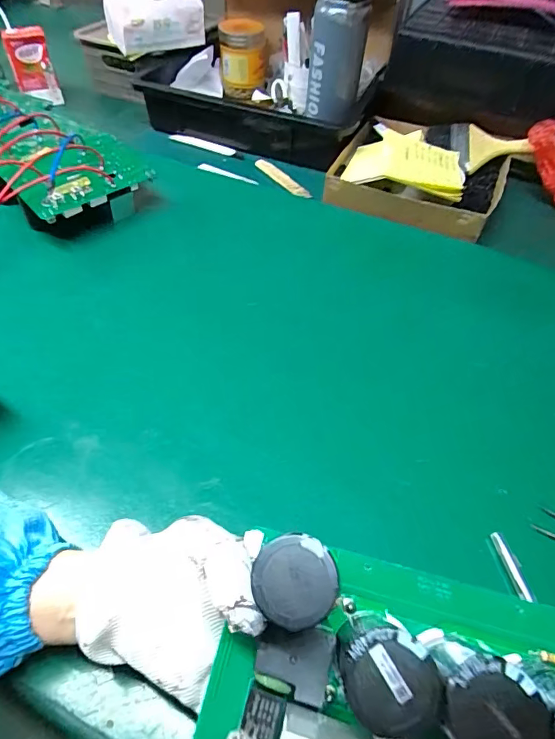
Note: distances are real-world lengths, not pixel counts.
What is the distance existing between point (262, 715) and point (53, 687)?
165mm

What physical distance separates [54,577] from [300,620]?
166 millimetres

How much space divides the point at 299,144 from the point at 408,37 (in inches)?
8.73

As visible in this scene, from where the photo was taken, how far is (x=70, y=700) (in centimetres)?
26.9

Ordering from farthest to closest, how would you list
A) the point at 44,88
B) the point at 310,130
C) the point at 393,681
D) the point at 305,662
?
the point at 44,88
the point at 310,130
the point at 305,662
the point at 393,681

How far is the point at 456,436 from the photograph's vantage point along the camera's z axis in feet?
1.85

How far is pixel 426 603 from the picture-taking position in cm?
21.4

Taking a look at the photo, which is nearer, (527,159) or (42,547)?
(42,547)

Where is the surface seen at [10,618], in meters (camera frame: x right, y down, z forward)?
(-0.146, 0.137, 0.243)

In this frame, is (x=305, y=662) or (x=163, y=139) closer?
(x=305, y=662)

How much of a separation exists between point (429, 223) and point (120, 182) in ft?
1.32

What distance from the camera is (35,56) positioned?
2.672 ft

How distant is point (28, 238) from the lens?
563 mm

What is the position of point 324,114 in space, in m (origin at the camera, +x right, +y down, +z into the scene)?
(0.073, -0.399, 0.703)

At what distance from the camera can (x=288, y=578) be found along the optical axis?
0.17m

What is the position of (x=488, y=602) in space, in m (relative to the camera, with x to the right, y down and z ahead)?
(0.100, 0.111, 0.214)

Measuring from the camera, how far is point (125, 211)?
59.1cm

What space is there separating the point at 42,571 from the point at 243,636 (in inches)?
5.05

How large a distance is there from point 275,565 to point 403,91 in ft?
2.76

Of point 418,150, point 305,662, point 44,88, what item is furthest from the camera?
point 44,88

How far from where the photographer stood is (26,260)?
22.07 inches

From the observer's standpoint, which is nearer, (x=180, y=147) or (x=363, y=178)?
(x=363, y=178)

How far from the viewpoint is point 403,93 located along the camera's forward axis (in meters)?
0.77
